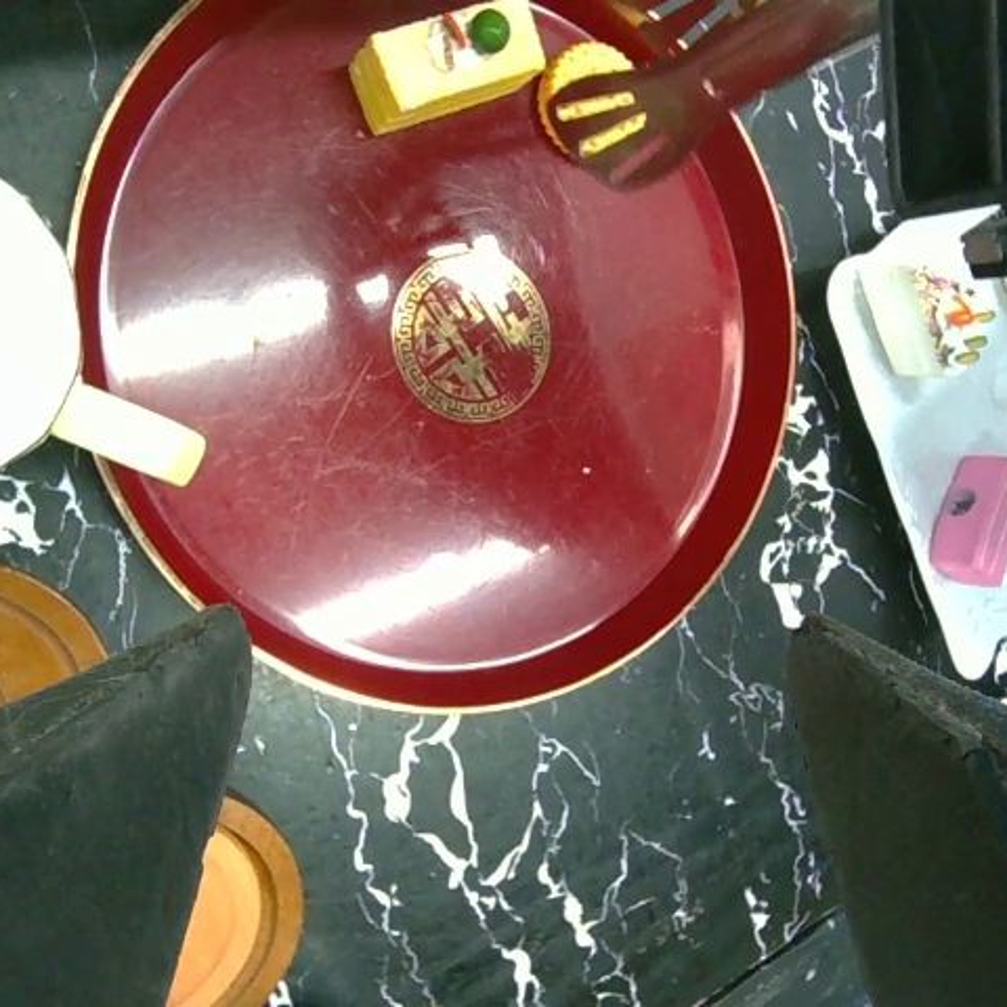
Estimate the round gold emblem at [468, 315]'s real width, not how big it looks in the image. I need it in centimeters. Around 6.7 centimeters across.
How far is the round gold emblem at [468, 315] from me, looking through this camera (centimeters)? Looks like 37.1 centimeters.
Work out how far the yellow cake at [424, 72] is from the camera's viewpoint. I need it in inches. That's 12.6 inches.
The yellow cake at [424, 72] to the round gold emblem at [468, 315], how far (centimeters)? ~9.2 centimeters
